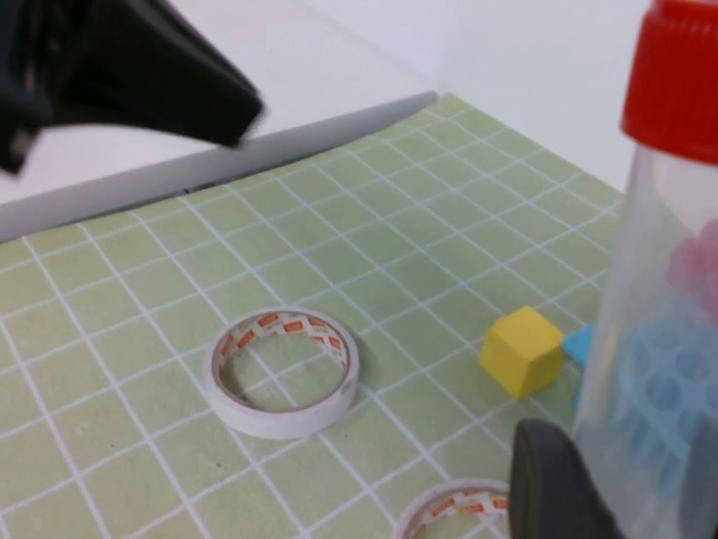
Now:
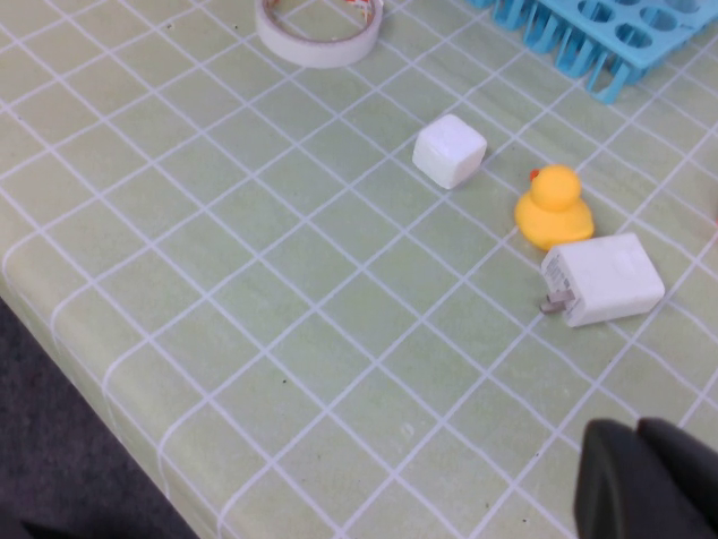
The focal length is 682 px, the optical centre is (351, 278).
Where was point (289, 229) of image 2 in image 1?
out of view
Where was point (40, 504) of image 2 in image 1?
out of view
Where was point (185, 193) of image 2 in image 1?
out of view
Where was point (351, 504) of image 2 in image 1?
out of view
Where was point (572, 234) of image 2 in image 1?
out of view
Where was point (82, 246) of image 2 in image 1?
out of view
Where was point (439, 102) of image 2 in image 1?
out of view
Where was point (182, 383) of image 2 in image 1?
out of view
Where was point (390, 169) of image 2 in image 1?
out of view
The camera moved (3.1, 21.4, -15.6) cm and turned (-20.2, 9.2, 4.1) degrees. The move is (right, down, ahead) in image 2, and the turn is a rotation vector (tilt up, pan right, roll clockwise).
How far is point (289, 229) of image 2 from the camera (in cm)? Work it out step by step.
Same point in image 1: out of view, so can't triangulate
Depth by eye ~ 43.4 cm
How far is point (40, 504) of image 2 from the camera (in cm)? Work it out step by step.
Same point in image 1: out of view, so can't triangulate
Depth by eye ~ 106.2 cm
